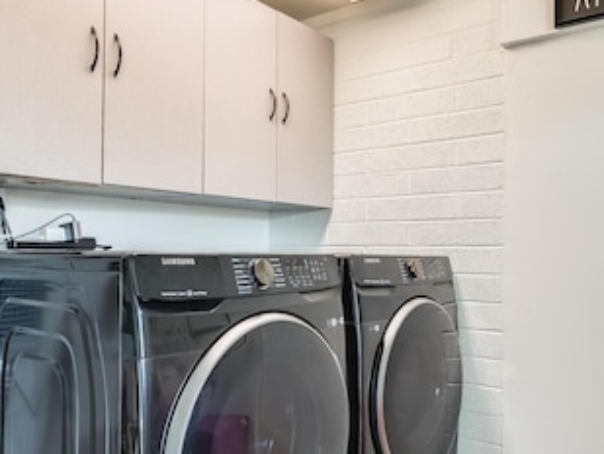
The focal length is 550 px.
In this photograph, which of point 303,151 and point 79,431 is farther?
point 303,151

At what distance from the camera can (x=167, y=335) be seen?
112cm

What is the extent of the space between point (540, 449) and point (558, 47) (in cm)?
149

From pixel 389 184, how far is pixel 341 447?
49.8 inches

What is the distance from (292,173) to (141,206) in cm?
64

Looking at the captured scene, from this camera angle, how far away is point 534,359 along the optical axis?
202cm

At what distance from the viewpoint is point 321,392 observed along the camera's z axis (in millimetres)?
1464

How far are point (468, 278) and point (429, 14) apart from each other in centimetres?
113

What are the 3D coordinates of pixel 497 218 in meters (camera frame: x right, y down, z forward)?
(0.77, -0.03, 2.15)

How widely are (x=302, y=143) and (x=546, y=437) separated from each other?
1.54m

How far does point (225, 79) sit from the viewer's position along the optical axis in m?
2.11

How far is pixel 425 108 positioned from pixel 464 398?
4.00 feet

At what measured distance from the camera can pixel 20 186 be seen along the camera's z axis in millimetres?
1871

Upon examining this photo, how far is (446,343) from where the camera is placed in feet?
6.72

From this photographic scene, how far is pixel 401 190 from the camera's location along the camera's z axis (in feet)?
7.91

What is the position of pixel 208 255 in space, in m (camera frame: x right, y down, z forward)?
(-0.21, 0.07, 1.26)

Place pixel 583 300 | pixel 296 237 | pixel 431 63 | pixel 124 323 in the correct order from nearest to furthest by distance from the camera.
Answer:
pixel 124 323
pixel 583 300
pixel 431 63
pixel 296 237

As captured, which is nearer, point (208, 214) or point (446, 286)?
point (446, 286)

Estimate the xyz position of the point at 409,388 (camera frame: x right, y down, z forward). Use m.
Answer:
(0.36, 0.55, 1.81)

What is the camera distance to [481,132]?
222cm

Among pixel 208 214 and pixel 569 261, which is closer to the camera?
pixel 569 261

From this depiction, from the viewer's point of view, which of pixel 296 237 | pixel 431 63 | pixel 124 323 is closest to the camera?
pixel 124 323

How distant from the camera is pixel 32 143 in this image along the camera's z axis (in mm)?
1547
